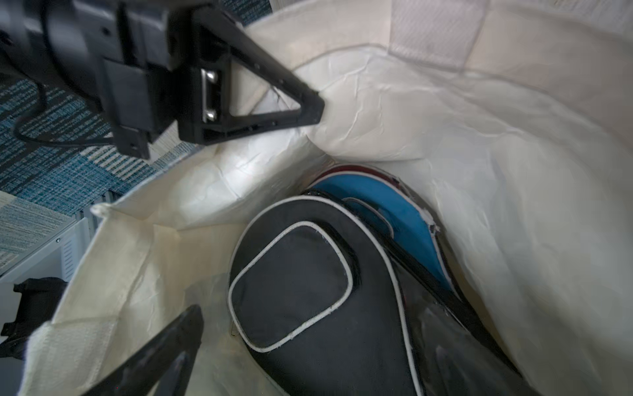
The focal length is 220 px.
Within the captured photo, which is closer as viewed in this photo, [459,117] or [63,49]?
[63,49]

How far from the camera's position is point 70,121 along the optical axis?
1.463ft

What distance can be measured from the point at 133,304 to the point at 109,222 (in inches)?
2.31

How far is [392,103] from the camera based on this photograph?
160 mm

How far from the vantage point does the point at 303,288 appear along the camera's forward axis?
229 millimetres

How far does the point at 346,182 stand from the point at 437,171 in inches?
3.65

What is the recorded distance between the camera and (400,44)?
12.9 cm

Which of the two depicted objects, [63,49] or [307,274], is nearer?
[63,49]

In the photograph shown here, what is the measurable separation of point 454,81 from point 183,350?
18.1 cm

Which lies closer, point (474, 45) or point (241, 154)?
point (474, 45)

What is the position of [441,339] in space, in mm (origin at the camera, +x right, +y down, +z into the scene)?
(46, 47, 79)

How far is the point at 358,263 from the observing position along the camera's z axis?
0.21 meters

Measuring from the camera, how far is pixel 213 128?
137 mm

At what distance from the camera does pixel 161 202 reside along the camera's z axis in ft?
0.55

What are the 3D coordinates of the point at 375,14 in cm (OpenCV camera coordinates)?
(3.5, -9.4, 12.3)

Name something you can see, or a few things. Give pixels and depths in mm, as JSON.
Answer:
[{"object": "blue cover", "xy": [393, 206], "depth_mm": 242}, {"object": "black paddle cover", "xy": [309, 281], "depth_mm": 227}]

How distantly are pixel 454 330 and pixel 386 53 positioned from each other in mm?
136

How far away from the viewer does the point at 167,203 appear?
171mm
